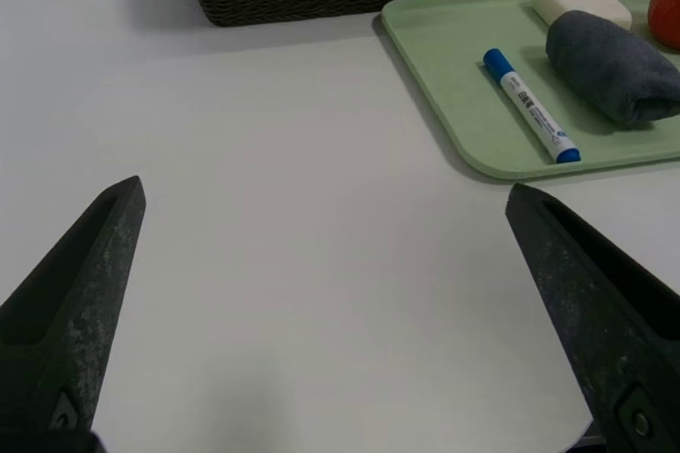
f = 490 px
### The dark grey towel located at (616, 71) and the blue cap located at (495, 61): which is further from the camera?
blue cap

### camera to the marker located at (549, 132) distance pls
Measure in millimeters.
351

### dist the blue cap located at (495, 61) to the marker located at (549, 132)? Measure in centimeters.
9.7

